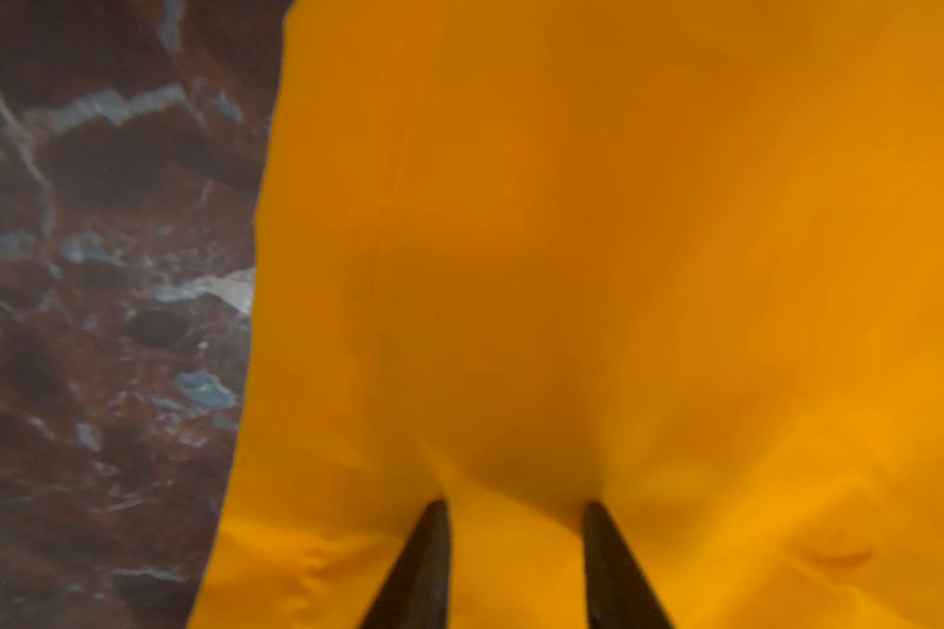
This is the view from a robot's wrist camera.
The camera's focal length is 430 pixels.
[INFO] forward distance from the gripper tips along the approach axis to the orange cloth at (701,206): 1.6 cm
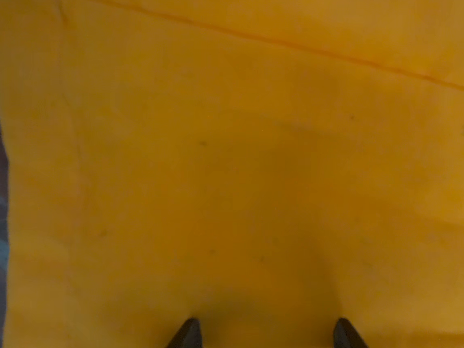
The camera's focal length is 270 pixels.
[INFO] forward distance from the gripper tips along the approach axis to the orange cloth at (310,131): 2.2 cm
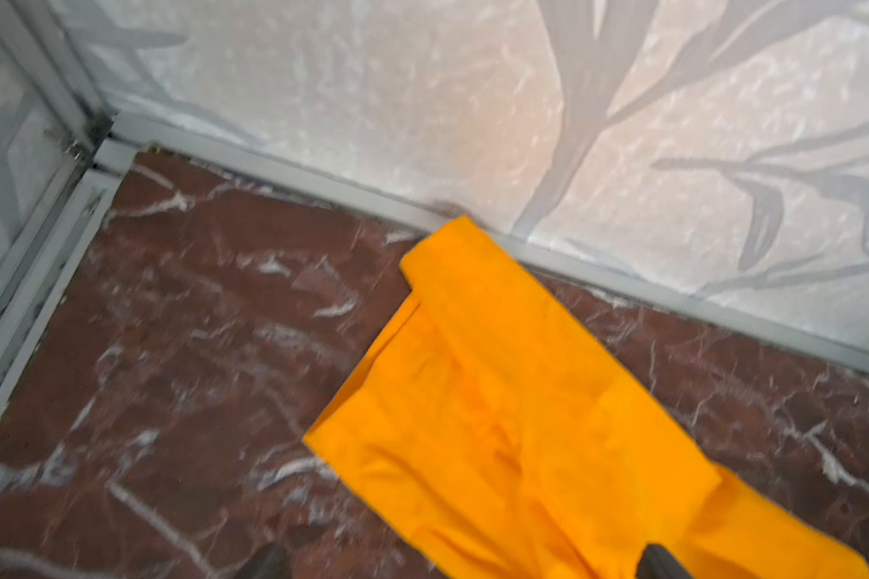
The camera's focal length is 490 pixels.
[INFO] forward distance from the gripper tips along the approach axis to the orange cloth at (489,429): 24.0 cm
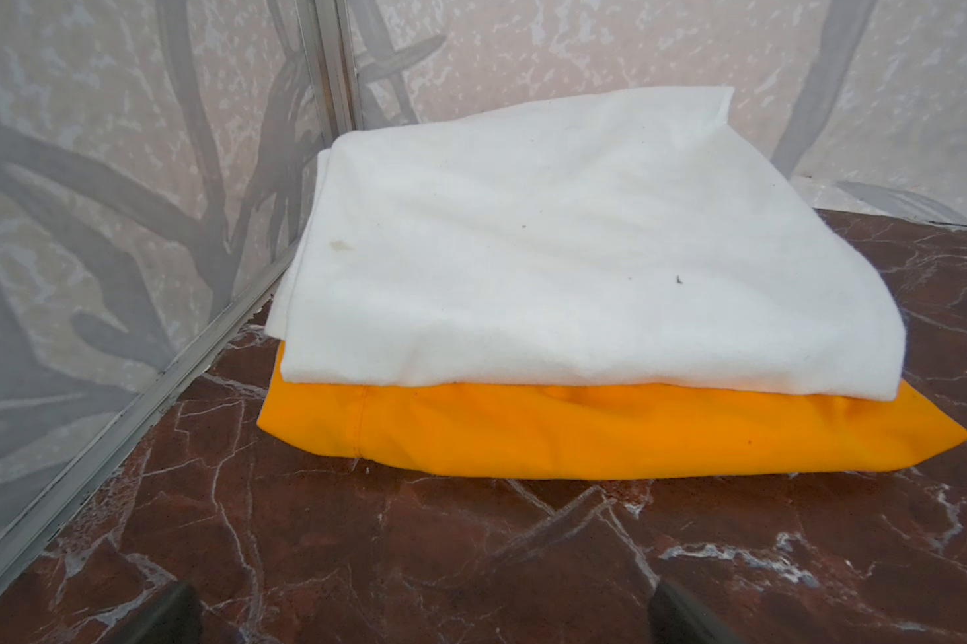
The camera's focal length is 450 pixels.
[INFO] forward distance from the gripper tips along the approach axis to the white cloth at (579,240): 14.4 cm
